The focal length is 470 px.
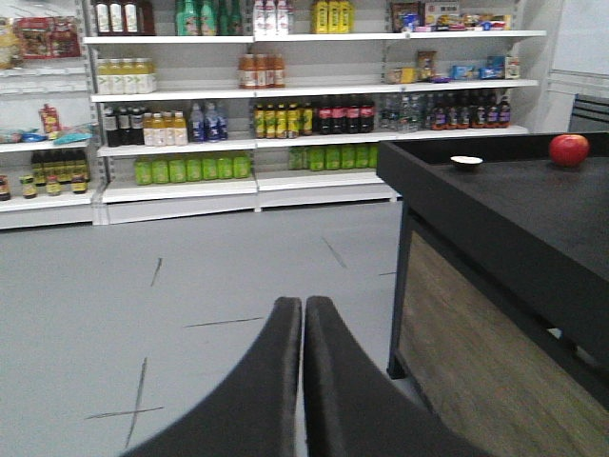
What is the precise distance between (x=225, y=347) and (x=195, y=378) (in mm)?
168

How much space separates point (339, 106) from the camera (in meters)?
3.023

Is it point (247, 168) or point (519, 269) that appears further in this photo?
point (247, 168)

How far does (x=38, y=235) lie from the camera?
265.4 cm

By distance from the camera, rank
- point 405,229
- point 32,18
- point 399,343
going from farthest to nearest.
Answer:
point 32,18 → point 399,343 → point 405,229

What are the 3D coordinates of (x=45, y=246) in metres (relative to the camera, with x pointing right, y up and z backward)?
(-1.345, -0.165, -2.515)

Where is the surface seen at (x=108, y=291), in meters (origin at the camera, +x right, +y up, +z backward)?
(-0.831, -0.333, -2.055)

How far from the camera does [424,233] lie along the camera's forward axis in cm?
120.4

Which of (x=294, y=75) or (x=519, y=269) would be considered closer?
(x=519, y=269)

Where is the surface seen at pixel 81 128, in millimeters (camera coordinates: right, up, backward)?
(-1336, 531, -2904)

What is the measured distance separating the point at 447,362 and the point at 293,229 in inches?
63.33

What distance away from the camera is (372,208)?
2.973 m

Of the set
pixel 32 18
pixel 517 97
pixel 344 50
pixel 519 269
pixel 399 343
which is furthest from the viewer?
pixel 517 97

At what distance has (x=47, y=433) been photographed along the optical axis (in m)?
1.320

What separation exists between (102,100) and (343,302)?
1764mm

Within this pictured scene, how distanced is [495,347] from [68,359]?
4.531 feet

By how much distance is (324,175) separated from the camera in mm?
3110

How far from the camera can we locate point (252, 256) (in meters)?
2.359

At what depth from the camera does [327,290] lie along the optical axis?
6.679 feet

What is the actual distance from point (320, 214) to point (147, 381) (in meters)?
1.601

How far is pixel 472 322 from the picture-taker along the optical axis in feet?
3.303

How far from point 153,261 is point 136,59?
1.165m
